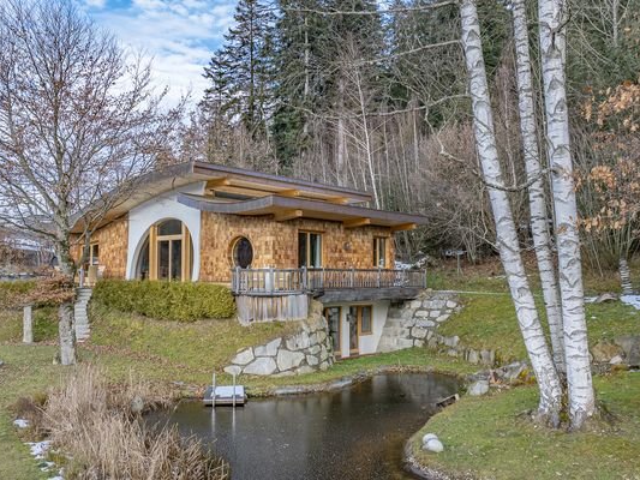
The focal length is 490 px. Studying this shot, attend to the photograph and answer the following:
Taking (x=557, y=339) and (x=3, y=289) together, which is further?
(x=3, y=289)

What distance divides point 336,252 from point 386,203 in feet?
28.5

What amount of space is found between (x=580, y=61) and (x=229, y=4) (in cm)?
700

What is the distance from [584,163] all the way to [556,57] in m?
7.08

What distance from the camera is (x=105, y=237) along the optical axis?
1732 centimetres

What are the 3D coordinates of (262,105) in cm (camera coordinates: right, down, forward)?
(-311, -724, 2601)

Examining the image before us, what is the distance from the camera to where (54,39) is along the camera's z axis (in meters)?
10.9

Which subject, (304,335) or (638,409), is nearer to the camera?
(638,409)

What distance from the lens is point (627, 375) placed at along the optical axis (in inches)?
332

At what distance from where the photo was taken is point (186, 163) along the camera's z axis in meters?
12.3

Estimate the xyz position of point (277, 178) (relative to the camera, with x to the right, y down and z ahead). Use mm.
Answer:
(-1263, -1841, 14480)

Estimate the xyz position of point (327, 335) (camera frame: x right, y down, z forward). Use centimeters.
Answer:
(17, 239, 1228)

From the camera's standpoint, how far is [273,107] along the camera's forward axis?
25.3 meters

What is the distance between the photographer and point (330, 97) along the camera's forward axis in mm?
18452

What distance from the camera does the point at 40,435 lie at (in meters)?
6.52

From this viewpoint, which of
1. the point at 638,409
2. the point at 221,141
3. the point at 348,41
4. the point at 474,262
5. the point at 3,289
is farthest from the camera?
the point at 221,141

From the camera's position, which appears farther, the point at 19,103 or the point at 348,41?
the point at 19,103

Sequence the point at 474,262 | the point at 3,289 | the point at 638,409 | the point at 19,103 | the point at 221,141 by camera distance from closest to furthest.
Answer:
the point at 638,409, the point at 19,103, the point at 3,289, the point at 474,262, the point at 221,141

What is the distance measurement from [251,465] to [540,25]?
644 cm

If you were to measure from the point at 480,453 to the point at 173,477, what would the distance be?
3.58 m

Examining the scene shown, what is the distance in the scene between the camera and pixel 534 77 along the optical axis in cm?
1324

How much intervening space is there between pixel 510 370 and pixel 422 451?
4.31 meters

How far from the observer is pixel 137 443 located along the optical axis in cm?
547
